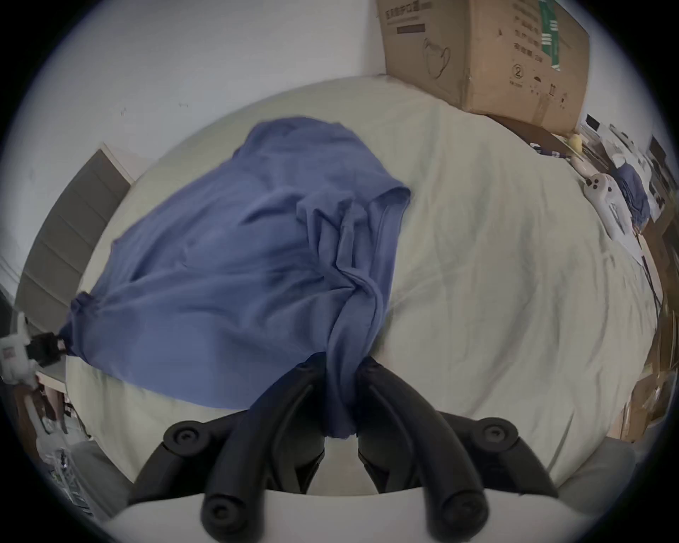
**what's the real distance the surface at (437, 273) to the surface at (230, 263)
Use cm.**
18.5 centimetres.

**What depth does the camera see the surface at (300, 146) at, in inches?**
9.5 inches.

